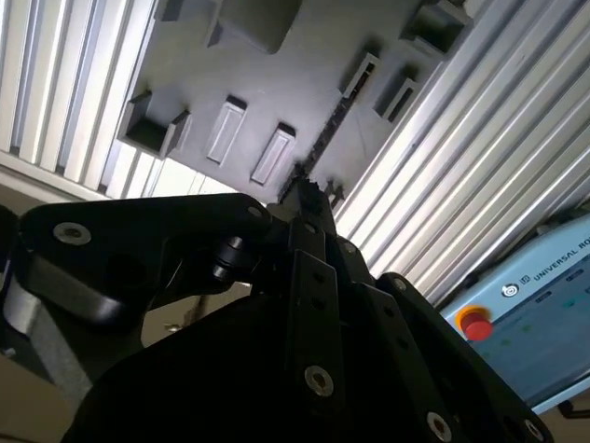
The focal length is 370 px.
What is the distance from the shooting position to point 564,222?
0.351 meters

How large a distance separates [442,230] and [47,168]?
0.388m

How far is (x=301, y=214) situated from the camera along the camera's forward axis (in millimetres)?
133

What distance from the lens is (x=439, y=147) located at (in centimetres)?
33.2

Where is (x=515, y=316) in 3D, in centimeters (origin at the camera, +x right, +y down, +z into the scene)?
(23.7, 10.2, 39.3)

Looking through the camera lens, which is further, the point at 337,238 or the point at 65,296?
the point at 337,238

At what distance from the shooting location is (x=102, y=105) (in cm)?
31.2

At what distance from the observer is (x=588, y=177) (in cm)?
34.5

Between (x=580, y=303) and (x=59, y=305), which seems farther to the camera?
(x=580, y=303)

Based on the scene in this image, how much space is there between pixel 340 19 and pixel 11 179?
0.330 meters

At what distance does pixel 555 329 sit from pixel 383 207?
0.800ft

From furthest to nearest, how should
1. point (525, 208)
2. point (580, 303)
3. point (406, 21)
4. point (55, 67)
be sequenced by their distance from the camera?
point (580, 303) → point (525, 208) → point (55, 67) → point (406, 21)

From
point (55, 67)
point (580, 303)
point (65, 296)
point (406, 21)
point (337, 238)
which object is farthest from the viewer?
point (580, 303)

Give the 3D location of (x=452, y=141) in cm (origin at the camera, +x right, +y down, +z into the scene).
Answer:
(14.1, -7.2, 32.9)

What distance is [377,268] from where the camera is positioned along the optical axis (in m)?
0.400

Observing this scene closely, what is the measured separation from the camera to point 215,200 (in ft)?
0.348

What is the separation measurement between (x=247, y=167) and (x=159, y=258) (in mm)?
260

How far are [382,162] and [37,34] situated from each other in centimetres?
30.1

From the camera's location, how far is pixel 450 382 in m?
0.091

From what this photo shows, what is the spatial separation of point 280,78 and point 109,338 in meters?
0.266

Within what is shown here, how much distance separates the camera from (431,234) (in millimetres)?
378

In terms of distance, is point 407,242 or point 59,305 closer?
point 59,305

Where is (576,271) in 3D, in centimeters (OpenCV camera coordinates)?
(28.1, 5.0, 36.5)
